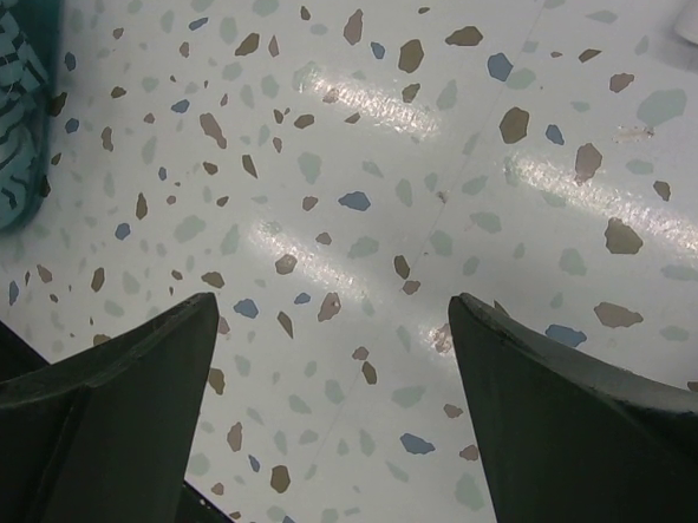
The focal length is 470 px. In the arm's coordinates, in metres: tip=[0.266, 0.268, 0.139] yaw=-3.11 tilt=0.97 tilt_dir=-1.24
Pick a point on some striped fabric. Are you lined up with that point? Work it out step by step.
Striped fabric: pixel (1, 162)
Where the gripper would land if lowered vertically: (420, 285)
Offset right in the picture ~ -0.307 m
Offset up in the picture ~ 0.088 m
Picture right, in the arm's axes = (cos(yaw), sin(yaw)) = (cos(-3.11), sin(-3.11)) = (-1.000, -0.032)
Picture up, in the arm's axes = (-sin(yaw), cos(yaw)) = (0.032, -1.000)
Move = offset right * picture right + offset up * picture up = -0.307 * (-1.000, -0.032) + 0.088 * (0.032, -1.000) = (0.310, -0.078) m
Target = tip + move = (0.266, 0.268) + (0.310, -0.078) = (0.576, 0.190) m
Distance to move = sqrt(0.310**2 + (-0.078)**2) = 0.320 m
Lined up (within 0.02 m)? 0.320 >= 0.02, so no
